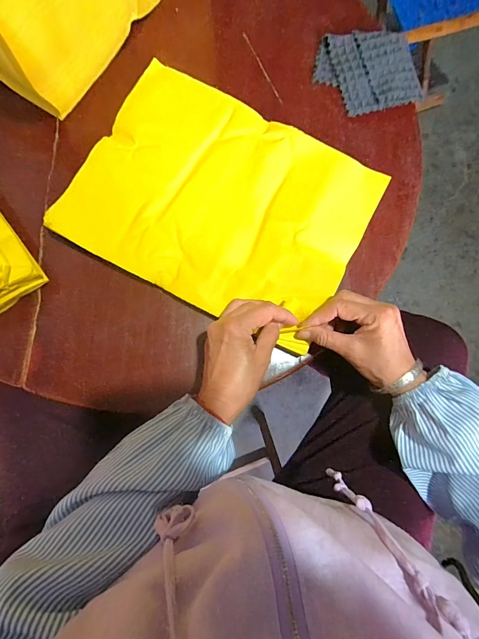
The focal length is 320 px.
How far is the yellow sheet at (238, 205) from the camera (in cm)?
40.7
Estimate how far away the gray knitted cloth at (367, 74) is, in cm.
46.3
